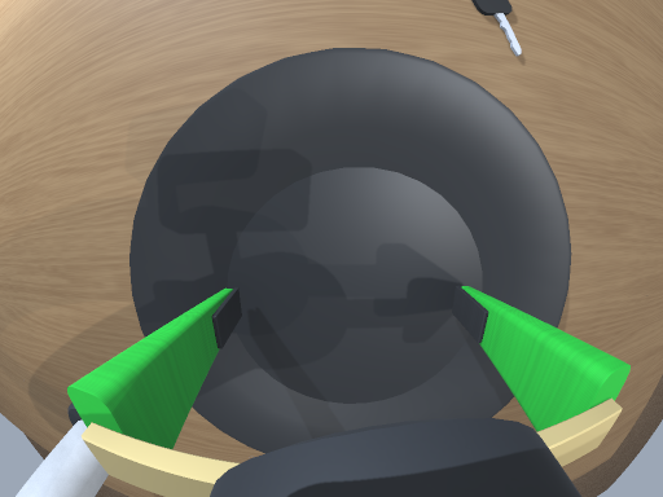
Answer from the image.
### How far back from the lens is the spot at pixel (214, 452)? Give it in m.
That's 0.182 metres.

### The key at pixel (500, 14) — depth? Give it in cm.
The depth is 10.1 centimetres.

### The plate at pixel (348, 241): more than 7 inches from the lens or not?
No

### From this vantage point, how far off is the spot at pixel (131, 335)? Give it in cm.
About 15.6 centimetres from the camera.

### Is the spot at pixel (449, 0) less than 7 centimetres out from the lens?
No

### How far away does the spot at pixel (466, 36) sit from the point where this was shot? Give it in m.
Maybe 0.109 metres.

